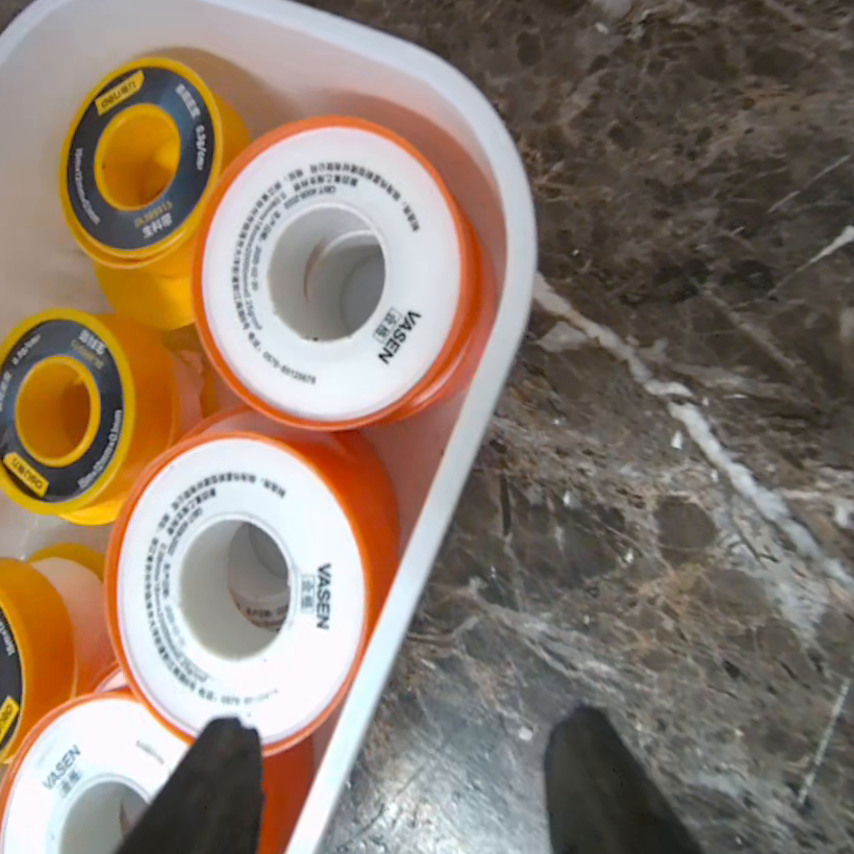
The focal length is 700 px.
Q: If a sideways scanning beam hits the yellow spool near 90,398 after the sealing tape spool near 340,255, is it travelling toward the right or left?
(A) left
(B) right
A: (A)
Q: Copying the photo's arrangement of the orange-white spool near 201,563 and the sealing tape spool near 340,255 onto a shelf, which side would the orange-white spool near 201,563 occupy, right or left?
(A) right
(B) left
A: (B)
